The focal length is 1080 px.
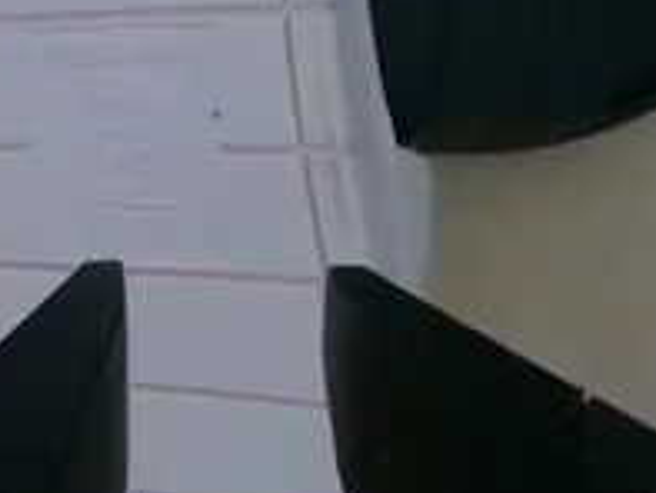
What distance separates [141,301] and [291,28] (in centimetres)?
6.2

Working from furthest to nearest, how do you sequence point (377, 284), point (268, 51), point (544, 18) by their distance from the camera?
point (544, 18)
point (268, 51)
point (377, 284)

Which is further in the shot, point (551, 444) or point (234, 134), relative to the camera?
point (234, 134)

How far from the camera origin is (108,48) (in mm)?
199

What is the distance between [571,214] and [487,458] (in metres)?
0.233

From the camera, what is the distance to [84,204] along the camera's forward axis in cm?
20.9

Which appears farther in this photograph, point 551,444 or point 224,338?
point 224,338

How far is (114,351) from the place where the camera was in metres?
0.087

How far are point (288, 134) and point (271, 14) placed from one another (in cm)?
2.2

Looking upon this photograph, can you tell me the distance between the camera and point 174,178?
0.205 meters

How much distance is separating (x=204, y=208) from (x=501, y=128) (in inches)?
3.47

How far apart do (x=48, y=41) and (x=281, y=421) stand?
0.087 meters

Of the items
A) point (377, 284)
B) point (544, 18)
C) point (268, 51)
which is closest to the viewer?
point (377, 284)

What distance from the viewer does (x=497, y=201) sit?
0.295m

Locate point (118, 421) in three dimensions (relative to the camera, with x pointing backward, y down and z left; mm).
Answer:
(-89, 14, 18)

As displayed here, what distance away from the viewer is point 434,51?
0.242m

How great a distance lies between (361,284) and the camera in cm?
10.3

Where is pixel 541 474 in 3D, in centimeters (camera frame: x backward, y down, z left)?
(-7.0, 1.4, -1.2)

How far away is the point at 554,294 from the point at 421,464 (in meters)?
0.220

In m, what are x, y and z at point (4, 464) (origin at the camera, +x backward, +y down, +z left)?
(-0.065, 0.013, 0.020)

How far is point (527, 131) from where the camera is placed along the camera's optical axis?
0.883 ft

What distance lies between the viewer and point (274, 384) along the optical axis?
0.710ft
